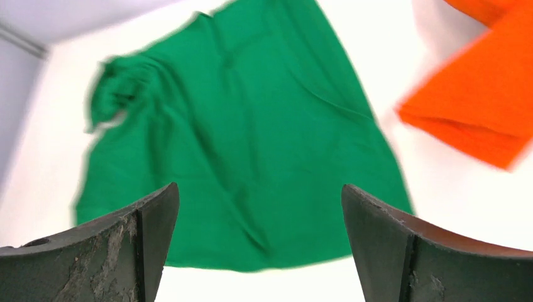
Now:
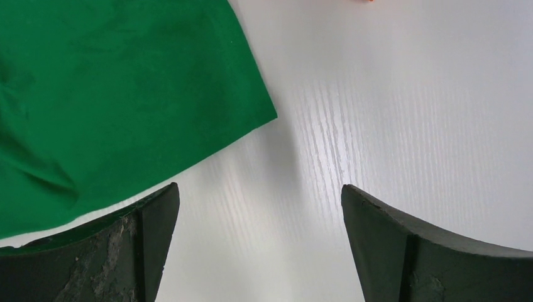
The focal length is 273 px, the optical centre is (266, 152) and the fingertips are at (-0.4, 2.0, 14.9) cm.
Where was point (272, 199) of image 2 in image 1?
out of view
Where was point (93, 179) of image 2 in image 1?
[282, 247]
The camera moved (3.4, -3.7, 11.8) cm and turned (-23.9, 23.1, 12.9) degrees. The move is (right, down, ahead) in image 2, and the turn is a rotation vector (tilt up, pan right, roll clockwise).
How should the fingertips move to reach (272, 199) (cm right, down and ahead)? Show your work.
Match in image 1: out of view, so can't triangulate
Depth by eye ≈ 22.7 cm
Right of the camera = (x - centre x) * depth / focal length = (272 - 266) * 22.7 / 273 = 0.5 cm
Down from the camera = (y - centre y) * depth / focal length = (199 - 152) * 22.7 / 273 = 3.9 cm
Offset = (right, down, depth) - fingertips = (0.5, 3.9, 22.7) - (-0.4, 2.0, 14.9) = (0.9, 1.9, 7.8) cm
Is that point where the fingertips would close? no
